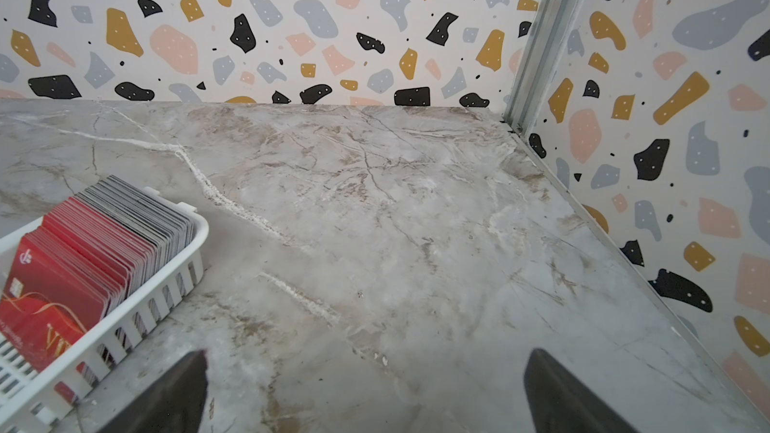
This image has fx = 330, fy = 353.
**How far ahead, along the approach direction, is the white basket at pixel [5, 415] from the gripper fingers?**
0.014 metres.

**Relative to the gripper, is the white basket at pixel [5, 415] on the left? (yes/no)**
Yes.

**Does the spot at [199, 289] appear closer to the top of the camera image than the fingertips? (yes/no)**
Yes.

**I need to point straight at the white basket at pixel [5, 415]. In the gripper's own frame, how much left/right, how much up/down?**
0.146 metres to the left, 0.048 metres down.

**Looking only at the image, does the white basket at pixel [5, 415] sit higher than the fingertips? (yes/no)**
No.

